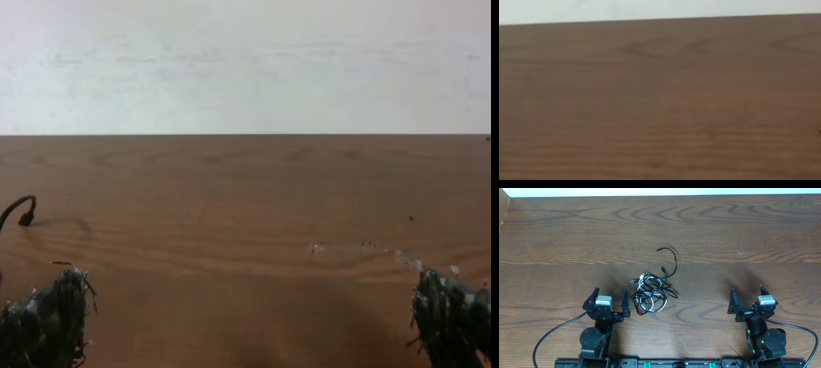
Question: Along the viewing direction, how far away is the point at 782,137? Measure in inches. Return JSON.
Answer: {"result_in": 14}

Question: In three-dimensional space, how far apart are the point at 755,6 and the point at 525,146? Measure in inches. Return JSON.
Answer: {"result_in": 15}

Question: Report the point-to-point distance between the point at 782,137 and the point at 510,157. Measure in inches. Return JSON.
Answer: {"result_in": 10}

